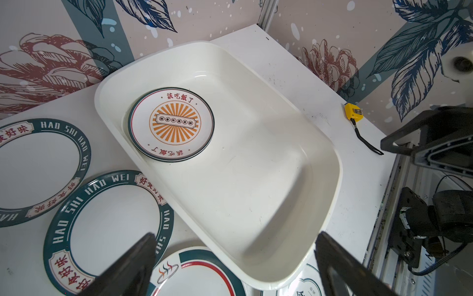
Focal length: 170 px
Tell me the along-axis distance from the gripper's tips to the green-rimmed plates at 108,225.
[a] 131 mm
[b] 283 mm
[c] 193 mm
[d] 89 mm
a
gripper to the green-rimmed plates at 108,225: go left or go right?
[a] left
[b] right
a
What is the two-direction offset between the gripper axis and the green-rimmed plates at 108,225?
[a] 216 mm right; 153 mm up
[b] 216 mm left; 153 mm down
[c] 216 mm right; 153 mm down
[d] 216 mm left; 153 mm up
b
